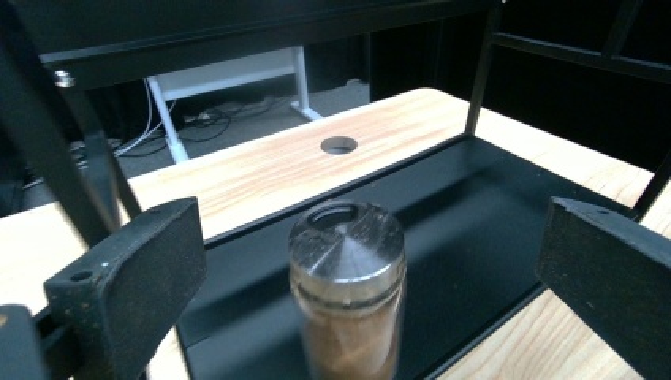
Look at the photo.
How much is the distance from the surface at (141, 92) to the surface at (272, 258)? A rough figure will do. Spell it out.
one thousand nine hundred nine millimetres
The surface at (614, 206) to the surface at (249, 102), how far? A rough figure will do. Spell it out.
two thousand two hundred twenty-six millimetres
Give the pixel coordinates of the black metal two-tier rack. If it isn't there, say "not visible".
(475, 206)
